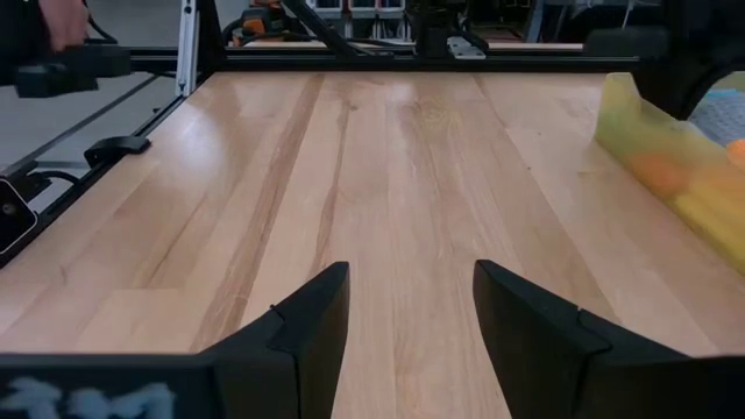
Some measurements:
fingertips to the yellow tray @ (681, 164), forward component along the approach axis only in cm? 20.7 cm
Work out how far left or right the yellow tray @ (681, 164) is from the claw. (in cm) right 24.1 cm
